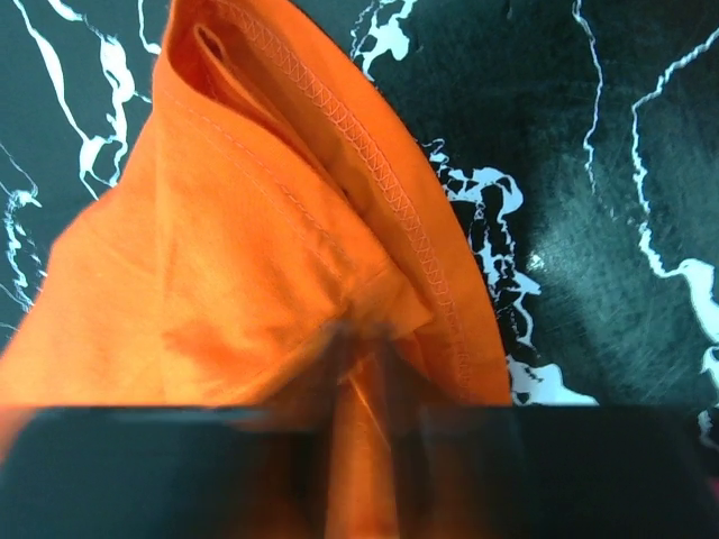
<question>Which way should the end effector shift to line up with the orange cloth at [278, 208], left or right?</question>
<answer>Left</answer>
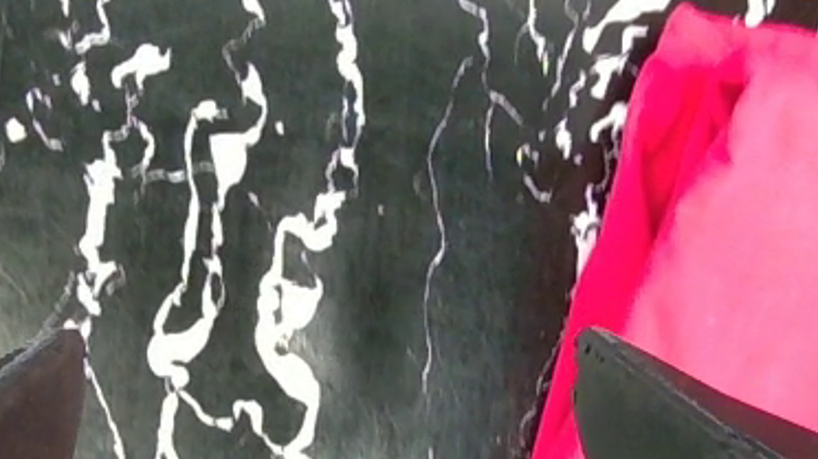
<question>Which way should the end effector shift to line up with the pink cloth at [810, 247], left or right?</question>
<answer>Right</answer>
